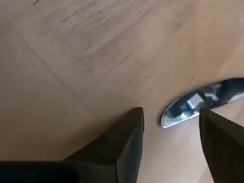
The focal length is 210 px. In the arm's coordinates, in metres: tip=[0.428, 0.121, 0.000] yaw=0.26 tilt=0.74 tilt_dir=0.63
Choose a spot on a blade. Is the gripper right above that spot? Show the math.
Blade: pixel (209, 98)
Going straight down, the gripper lands at: (162, 115)
Gap right in the image ≈ 0.043 m
Gap up in the image ≈ 0.004 m
Image right, in the arm's axes = (cos(yaw), sin(yaw)) = (cos(0.26), sin(0.26)) = (0.966, 0.257)
Image up, in the arm's axes = (-sin(yaw), cos(yaw)) = (-0.257, 0.966)
Move = gap right × image right + gap up × image up = 0.043 × (0.966, 0.257) + 0.004 × (-0.257, 0.966) = (0.041, 0.015) m
New position = tip + move = (0.428, 0.121) + (0.041, 0.015) = (0.469, 0.136) m
Distance to move = √(0.041² + 0.015²) = 0.044 m
Lined up (within 0.02 m)? 0.044 ≥ 0.02, so no
